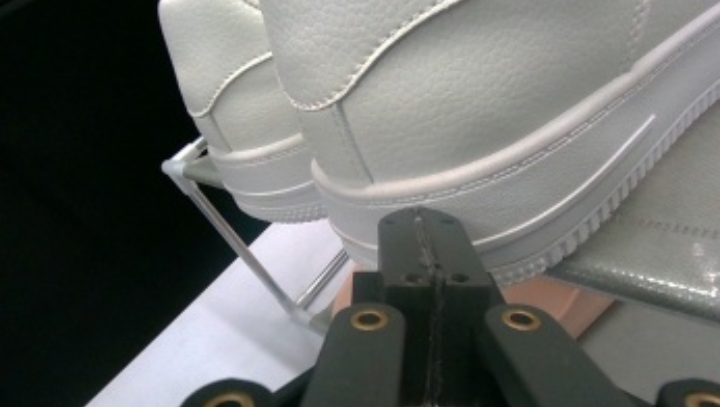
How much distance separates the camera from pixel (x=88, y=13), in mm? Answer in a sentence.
In camera coordinates, pixel (x=88, y=13) has a depth of 1047 mm.
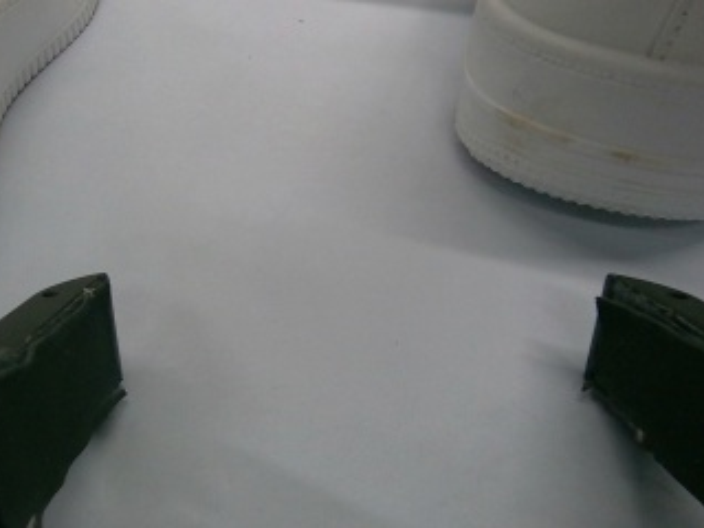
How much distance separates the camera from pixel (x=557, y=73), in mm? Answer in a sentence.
In camera coordinates, pixel (x=557, y=73) has a depth of 110 mm.
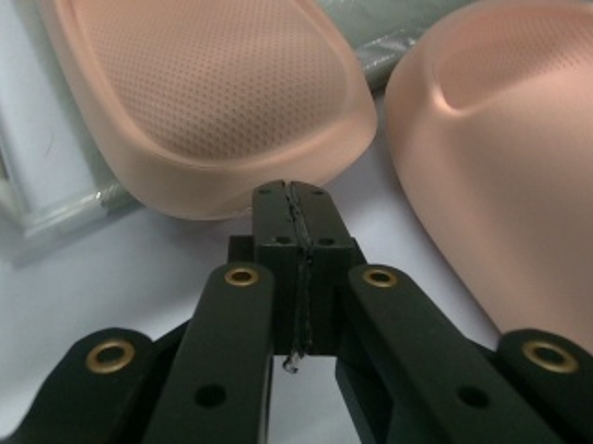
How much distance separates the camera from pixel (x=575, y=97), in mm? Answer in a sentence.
In camera coordinates, pixel (x=575, y=97) has a depth of 97 mm.
